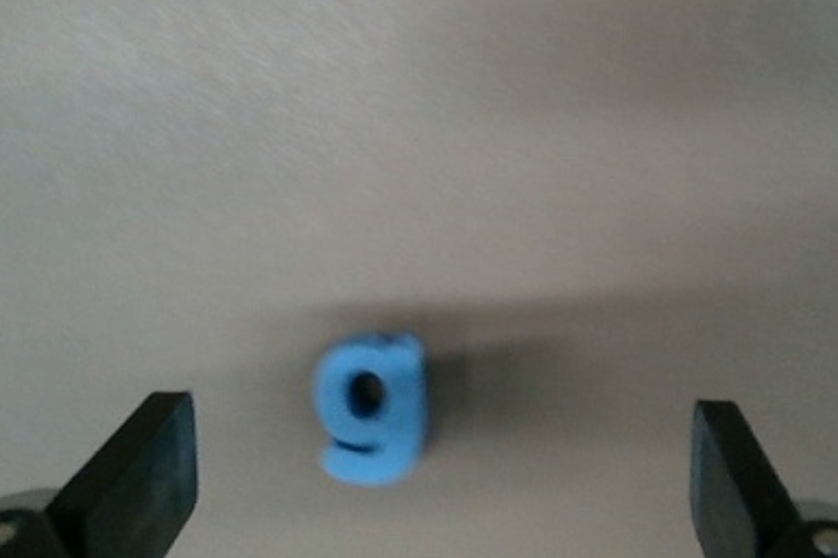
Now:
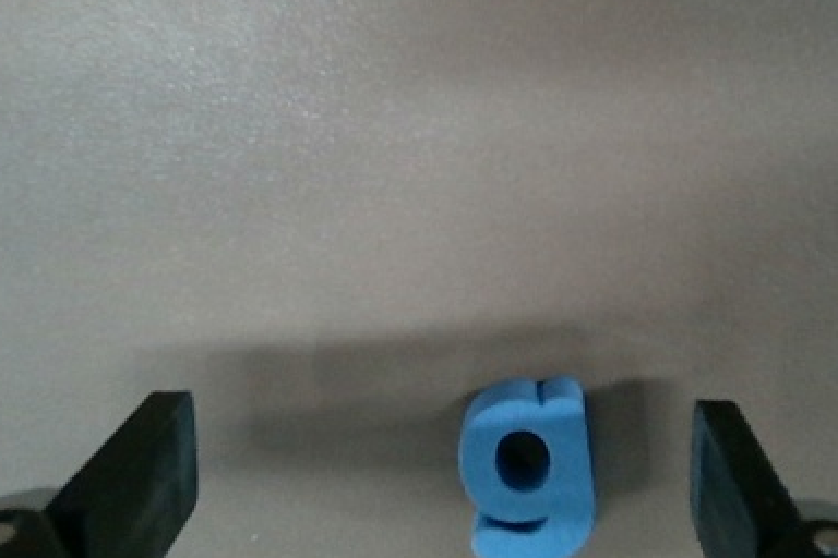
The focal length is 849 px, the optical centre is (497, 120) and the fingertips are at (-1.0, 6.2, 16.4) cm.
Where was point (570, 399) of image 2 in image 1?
[407, 349]
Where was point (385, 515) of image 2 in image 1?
[258, 435]
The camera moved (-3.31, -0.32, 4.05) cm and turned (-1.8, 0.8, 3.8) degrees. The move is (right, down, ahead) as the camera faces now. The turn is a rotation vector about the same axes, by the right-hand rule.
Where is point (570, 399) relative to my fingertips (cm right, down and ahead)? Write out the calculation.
Same point in image 1: (407, 349)
Lens distortion: small
With the camera's turn undone = (407, 349) rotated by (1.8, -0.8, -3.8) degrees = (410, 327)
Disparity in x = 410 − 570 = -160 px
Pixels from centre = 410 − 497 = -87 px
Depth = (focal length × move right − pixels from centre × move ahead) / disparity = (849 × (-3.31) − (-87) × 4.05) / (-160) = (-2810.19 − (-352.35)) / (-160) = -2457.84 / (-160) = 15.4 cm
Right of the camera = (x − centre x) × depth / focal length = (570 − 497) × 15.4 / 849 = 1.3 cm
Down from the camera = (y − centre y) × depth / focal length = (399 − 120) × 15.4 / 849 = 5.1 cm
Offset = (right, down, depth) − fingertips = (1.3, 5.1, 15.4) − (-1.0, 6.2, 16.4) = (2.3, -1.1, -1.0) cm
If I closed now, would that point be between the fingertips? maybe
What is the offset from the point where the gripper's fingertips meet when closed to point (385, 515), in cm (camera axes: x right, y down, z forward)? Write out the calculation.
Same point in image 1: (258, 435)
Lens distortion: small
With the camera's turn undone = (258, 435) rotated by (1.8, -0.8, -3.8) degrees = (268, 421)
Disparity in x = 268 − 385 = -117 px
Pixels from centre = 268 − 497 = -229 px
Depth = (focal length × move right − pixels from centre × move ahead) / disparity = (849 × (-3.31) − (-229) × 4.05) / (-117) = (-2810.19 − (-927.45)) / (-117) = -1882.74 / (-117) = 16.1 cm
Right of the camera = (x − centre x) × depth / focal length = (385 − 497) × 16.1 / 849 = -2.1 cm
Down from the camera = (y − centre y) × depth / focal length = (515 − 120) × 16.1 / 849 = 7.5 cm
Offset = (right, down, depth) − fingertips = (-2.1, 7.5, 16.1) − (-1.0, 6.2, 16.4) = (-1.1, 1.3, -0.3) cm
If I closed now, would that point be between the fingertips? maybe
